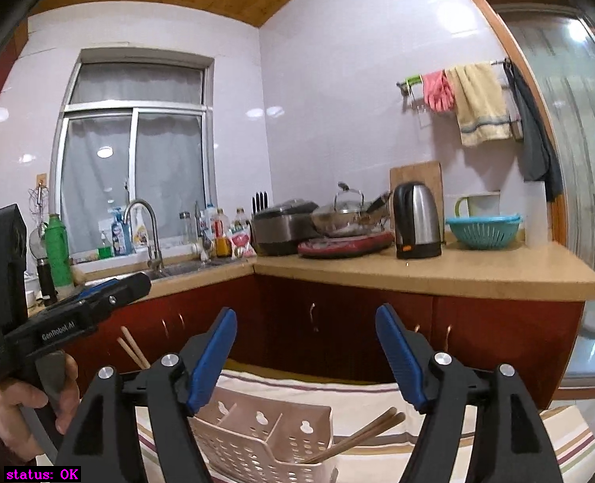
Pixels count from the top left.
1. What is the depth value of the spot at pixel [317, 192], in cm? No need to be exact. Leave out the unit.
145
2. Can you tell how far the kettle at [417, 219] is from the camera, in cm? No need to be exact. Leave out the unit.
63
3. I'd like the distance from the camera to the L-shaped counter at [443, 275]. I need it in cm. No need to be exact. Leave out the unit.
45
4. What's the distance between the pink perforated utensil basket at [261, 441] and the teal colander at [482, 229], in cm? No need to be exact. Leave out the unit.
76
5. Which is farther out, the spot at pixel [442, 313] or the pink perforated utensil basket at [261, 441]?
spot at pixel [442, 313]
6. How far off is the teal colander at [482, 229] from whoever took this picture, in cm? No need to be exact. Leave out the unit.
58
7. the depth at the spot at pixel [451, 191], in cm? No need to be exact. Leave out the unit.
87
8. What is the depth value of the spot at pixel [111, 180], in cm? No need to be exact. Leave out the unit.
116
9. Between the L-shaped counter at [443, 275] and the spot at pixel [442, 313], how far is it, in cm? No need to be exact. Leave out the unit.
9
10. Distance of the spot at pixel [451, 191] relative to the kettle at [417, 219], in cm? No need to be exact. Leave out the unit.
42
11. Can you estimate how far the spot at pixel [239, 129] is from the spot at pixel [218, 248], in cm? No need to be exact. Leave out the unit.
90
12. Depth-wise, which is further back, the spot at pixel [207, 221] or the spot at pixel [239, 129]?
spot at pixel [239, 129]
